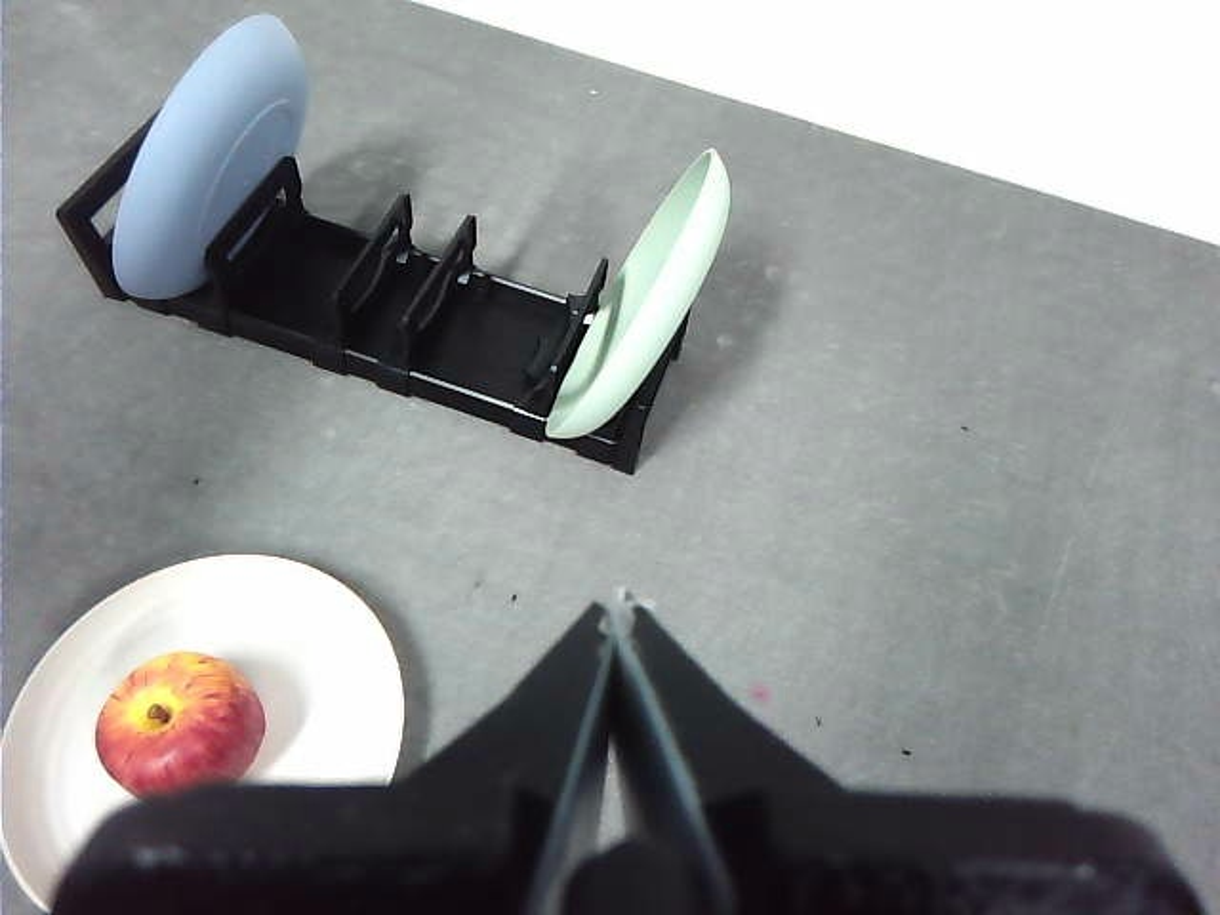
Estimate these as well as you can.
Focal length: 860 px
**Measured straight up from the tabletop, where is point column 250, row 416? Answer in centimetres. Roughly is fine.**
~0 cm.

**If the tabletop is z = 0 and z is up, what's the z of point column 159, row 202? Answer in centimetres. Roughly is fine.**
~14 cm.

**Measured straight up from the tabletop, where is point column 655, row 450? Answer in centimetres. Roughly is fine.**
~0 cm.

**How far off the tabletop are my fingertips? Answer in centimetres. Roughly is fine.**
~38 cm.

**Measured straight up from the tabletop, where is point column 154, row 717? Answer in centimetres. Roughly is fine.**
~7 cm.

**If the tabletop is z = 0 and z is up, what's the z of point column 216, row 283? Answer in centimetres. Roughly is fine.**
~5 cm.

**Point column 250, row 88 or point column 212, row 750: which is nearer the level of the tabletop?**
Point column 212, row 750.

